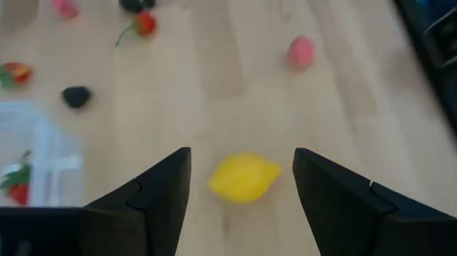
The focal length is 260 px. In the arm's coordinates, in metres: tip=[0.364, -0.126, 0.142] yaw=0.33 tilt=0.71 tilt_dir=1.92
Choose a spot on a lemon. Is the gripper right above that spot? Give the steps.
Lemon: at (244, 178)
Where the gripper would land: (228, 186)
Gap right in the image ≈ 0.014 m
Gap up in the image ≈ 0.006 m
Image right, in the arm's axes = (cos(yaw), sin(yaw)) = (cos(0.33), sin(0.33)) = (0.946, 0.324)
Image up, in the arm's axes = (-sin(yaw), cos(yaw)) = (-0.324, 0.946)
Move = gap right × image right + gap up × image up = 0.014 × (0.946, 0.324) + 0.006 × (-0.324, 0.946) = (0.011, 0.010) m
Goal = tip + move = (0.364, -0.126) + (0.011, 0.010) = (0.375, -0.116) m
Distance to move = √(0.011² + 0.010²) = 0.015 m
Lined up (within 0.02 m)? 0.015 < 0.02, so yes
